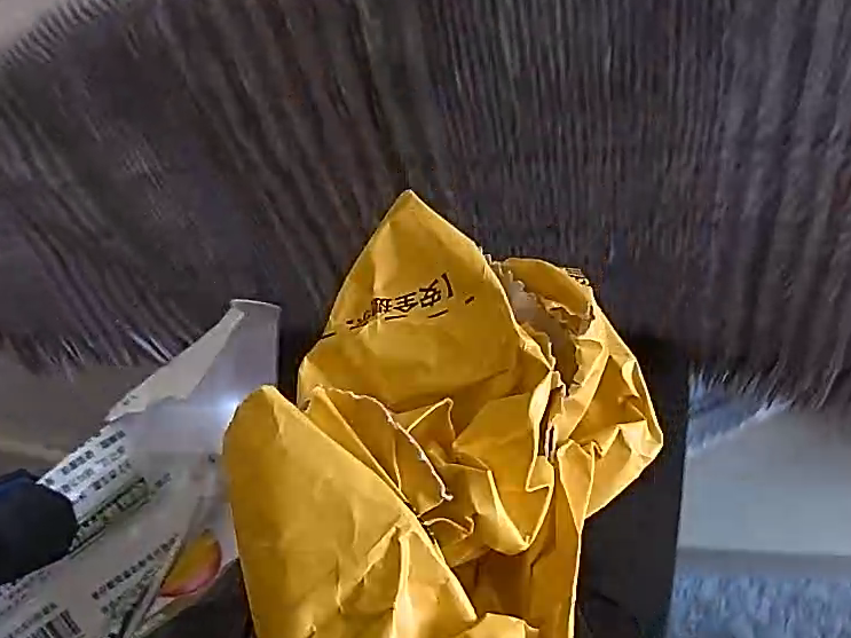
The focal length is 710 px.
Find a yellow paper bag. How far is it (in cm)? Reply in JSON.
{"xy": [471, 406], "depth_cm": 9.7}
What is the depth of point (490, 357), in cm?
9.8
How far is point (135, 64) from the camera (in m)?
0.153
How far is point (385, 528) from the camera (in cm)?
8.0
